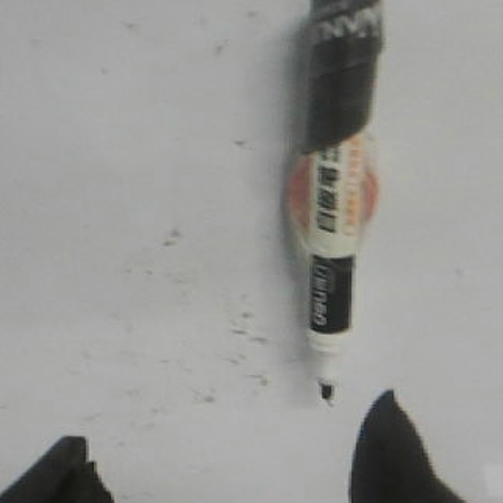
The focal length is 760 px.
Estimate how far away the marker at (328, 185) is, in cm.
24.8
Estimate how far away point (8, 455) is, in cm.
31.6
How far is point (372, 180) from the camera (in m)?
0.246
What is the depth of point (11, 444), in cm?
31.3
